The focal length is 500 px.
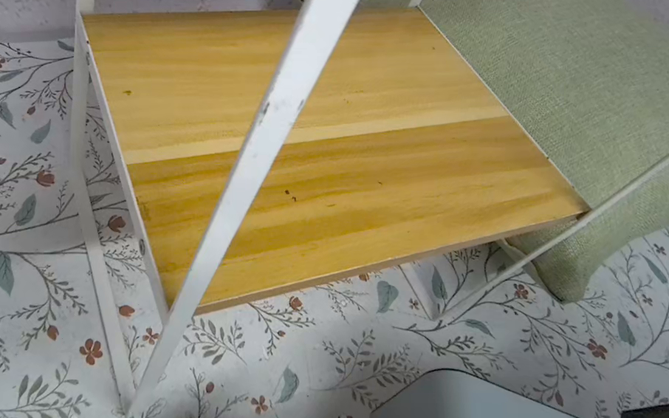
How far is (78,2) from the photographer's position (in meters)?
0.276

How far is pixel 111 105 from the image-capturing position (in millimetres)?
247

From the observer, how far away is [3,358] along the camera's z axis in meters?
0.296

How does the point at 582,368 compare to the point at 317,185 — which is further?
the point at 582,368

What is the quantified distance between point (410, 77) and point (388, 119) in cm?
5.3

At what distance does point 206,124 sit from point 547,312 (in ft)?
1.336

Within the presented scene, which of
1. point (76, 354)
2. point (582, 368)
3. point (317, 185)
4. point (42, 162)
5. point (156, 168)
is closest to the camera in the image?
point (156, 168)

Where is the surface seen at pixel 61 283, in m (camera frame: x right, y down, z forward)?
(-0.205, 0.055, 0.340)

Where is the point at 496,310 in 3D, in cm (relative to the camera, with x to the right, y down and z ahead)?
(13.7, 8.5, 52.4)

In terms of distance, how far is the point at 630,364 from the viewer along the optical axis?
0.562 meters

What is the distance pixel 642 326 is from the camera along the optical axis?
1.962 feet

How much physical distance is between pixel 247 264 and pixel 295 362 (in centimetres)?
18.7

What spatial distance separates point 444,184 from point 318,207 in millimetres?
89

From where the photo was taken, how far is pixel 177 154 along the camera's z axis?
9.78 inches

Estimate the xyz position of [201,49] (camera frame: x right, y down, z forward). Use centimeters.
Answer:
(-8.4, -9.5, 29.9)

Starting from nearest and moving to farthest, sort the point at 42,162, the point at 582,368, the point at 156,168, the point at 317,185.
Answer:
the point at 156,168, the point at 317,185, the point at 42,162, the point at 582,368

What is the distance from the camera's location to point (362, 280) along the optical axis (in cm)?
47.2

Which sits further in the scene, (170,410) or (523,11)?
(523,11)

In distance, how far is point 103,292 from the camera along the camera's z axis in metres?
0.351

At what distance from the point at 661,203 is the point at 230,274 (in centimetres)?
42.0

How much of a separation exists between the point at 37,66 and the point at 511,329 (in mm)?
509

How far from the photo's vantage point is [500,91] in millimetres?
528

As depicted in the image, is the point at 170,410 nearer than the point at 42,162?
Yes
